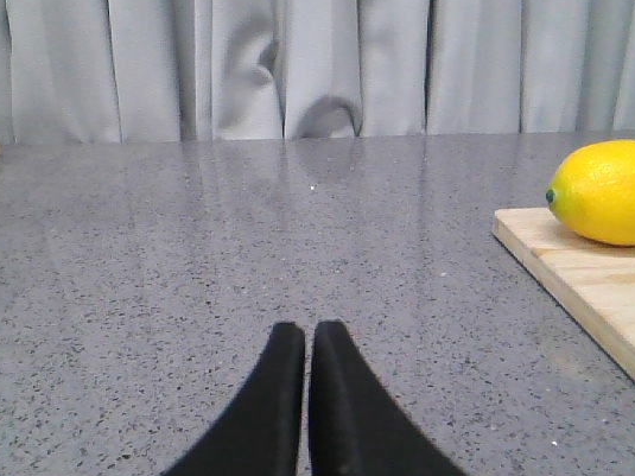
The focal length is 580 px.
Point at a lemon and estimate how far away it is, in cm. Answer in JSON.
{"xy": [620, 190], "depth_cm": 33.2}
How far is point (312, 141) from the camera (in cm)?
71.7
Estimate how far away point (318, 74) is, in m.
0.702
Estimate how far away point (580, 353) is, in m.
0.286
